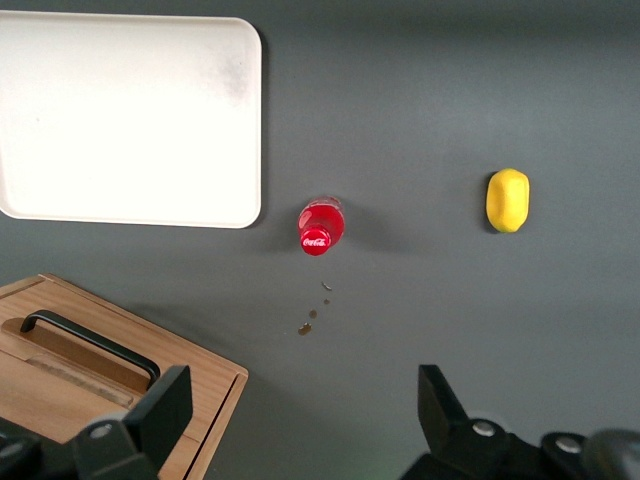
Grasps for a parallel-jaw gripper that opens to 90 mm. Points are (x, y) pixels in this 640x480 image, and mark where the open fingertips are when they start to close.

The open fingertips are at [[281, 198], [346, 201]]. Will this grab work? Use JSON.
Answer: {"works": false, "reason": "misses"}

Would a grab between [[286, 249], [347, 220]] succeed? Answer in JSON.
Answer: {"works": true}

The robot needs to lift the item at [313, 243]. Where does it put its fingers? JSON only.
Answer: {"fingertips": [[300, 200], [343, 261]]}

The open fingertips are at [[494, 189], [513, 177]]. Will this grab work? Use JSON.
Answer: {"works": false, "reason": "too_narrow"}

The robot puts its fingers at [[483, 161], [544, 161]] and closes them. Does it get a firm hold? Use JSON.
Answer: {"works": false, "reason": "misses"}

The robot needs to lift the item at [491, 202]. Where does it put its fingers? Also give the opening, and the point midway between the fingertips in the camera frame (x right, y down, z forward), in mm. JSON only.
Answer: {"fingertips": [[476, 197], [535, 198]], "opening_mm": 78, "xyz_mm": [239, -56, 506]}

